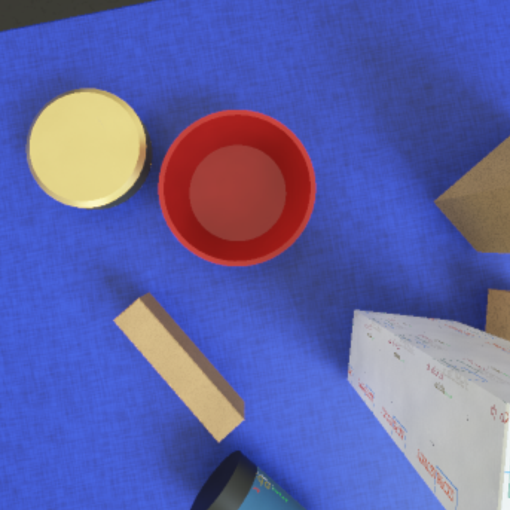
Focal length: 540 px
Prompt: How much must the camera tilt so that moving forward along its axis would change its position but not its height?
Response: 88 deg

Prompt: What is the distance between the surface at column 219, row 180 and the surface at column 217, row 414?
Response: 16.6 cm

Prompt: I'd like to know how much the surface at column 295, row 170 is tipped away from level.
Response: 70 deg

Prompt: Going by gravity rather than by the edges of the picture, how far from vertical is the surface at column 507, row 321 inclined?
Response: 0 deg

